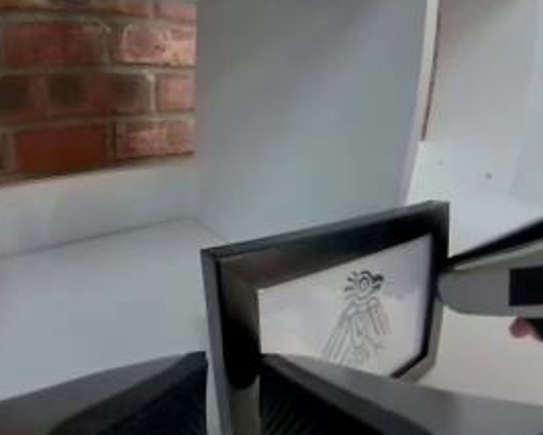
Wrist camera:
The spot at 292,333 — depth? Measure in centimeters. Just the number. 12.2
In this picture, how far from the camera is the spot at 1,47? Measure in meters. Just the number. 0.218
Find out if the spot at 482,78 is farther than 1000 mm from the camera No.
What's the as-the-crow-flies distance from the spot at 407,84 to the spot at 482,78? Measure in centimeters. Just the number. 73.7
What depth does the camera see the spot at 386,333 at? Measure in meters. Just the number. 0.159
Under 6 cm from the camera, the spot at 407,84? No.
